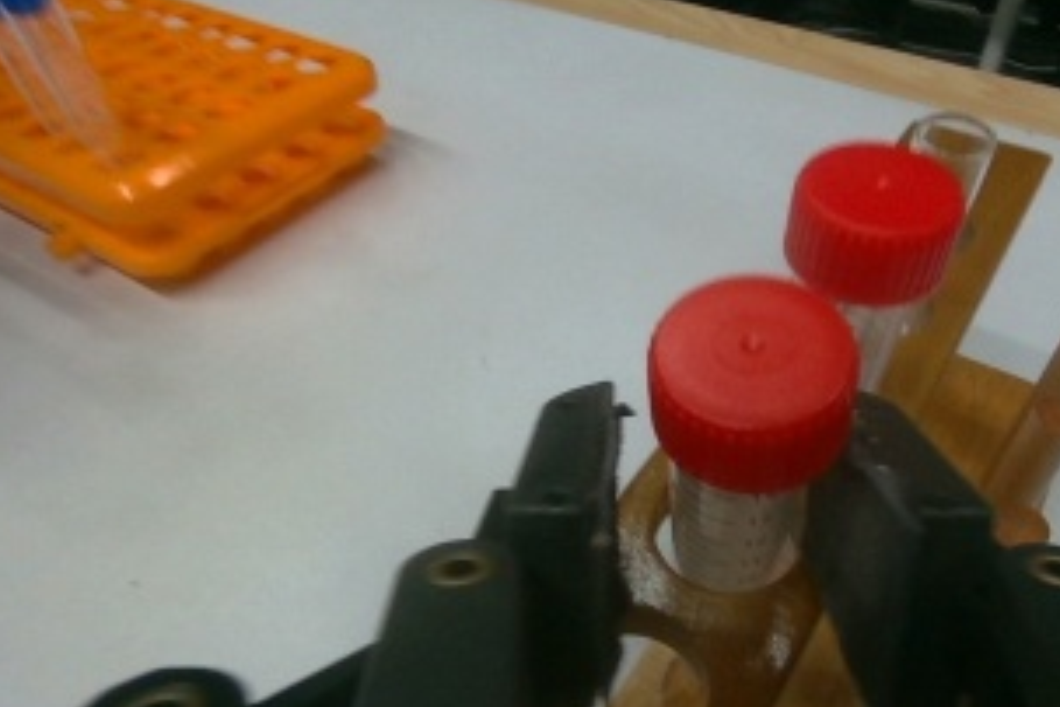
Suppose I mirror this picture across its vertical axis. Would the red cap at pixel (750, 341) then appear on the left or right?
left
Suppose I mirror this picture across its horizontal axis. Would the red cap at pixel (750, 341) then appear on the left or right?
right
